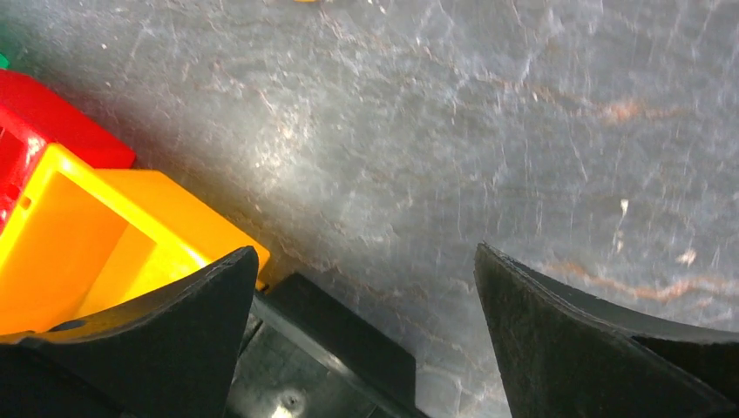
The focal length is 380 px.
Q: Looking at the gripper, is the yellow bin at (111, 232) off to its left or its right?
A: left
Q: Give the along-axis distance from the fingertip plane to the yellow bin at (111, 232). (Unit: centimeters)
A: roughly 7.1 centimeters
